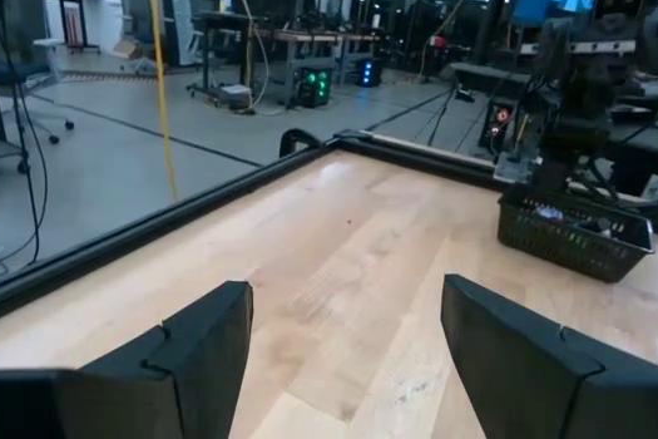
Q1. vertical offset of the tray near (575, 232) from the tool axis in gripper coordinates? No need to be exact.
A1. 11 centimeters down

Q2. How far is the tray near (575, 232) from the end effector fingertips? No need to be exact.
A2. 43 centimeters

